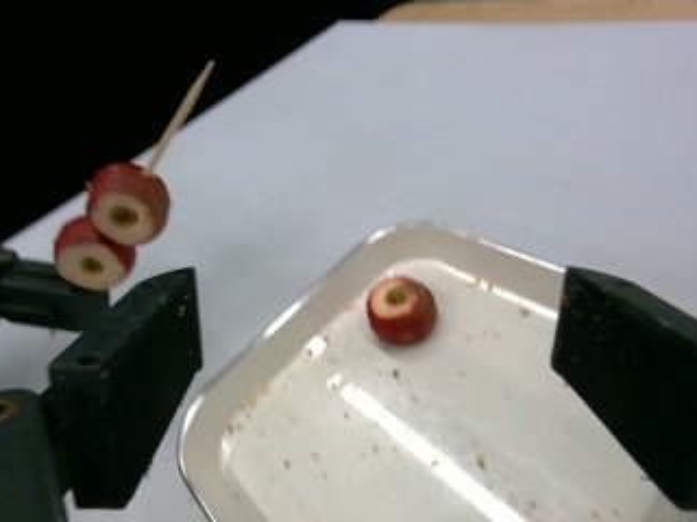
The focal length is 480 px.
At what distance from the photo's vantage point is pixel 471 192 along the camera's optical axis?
0.859ft

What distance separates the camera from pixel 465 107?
0.329 m

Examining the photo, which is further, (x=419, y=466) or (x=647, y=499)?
(x=419, y=466)

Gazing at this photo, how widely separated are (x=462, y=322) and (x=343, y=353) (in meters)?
0.053

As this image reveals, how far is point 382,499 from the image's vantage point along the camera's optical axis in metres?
0.158

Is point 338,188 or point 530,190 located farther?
point 338,188

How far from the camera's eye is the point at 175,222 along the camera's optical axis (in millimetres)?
352

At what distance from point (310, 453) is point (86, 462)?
0.399 ft

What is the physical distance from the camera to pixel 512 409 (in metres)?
0.166

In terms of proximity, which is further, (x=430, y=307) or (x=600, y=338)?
(x=430, y=307)

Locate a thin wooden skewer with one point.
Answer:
[179, 114]

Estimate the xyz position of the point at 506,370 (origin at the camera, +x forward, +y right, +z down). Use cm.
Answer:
(17.6, 5.8, 4.1)

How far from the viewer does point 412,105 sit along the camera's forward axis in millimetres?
357

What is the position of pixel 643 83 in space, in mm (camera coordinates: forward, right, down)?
(278, 171, -103)

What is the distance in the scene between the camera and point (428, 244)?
227 millimetres

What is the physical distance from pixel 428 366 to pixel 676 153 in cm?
16.3

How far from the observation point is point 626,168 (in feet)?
0.769

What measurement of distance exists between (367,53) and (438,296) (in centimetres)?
34.2
